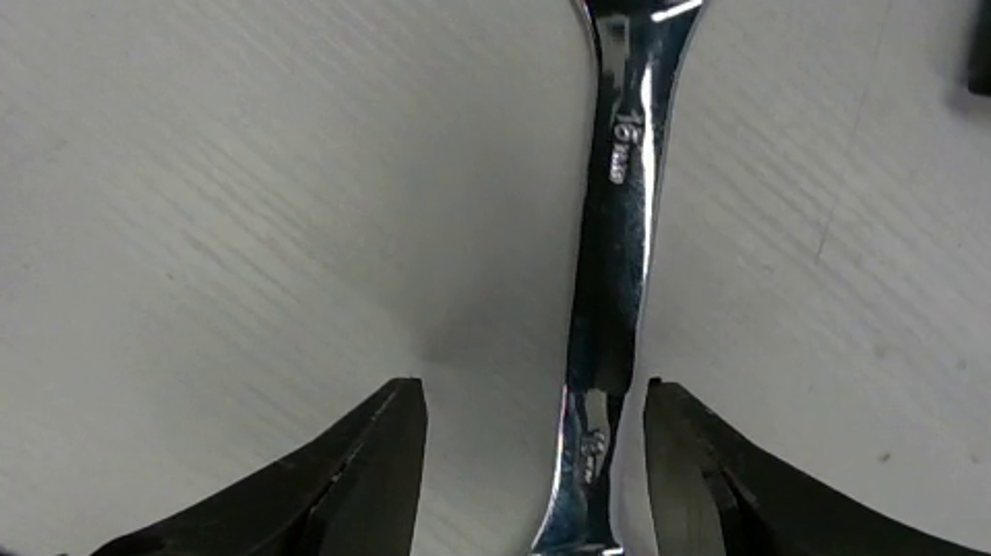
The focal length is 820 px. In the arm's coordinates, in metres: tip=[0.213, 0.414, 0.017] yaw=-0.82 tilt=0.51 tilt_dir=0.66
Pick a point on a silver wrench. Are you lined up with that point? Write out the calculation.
Silver wrench: pixel (615, 207)
Spot straight below the gripper: (529, 374)
Error right in the picture ≈ 0.016 m
Error up in the picture ≈ 0.033 m
Picture right, in the arm's axes = (cos(yaw), sin(yaw)) = (cos(-0.82), sin(-0.82)) = (0.682, -0.731)
Picture up, in the arm's axes = (-sin(yaw), cos(yaw)) = (0.731, 0.682)
Move = error right × picture right + error up × picture up = 0.016 × (0.682, -0.731) + 0.033 × (0.731, 0.682) = (0.035, 0.011) m
Goal = tip + move = (0.213, 0.414) + (0.035, 0.011) = (0.248, 0.425) m
Length of the move = √(0.035² + 0.011²) = 0.037 m
Lined up (within 0.02 m)? 0.037 ≥ 0.02, so no
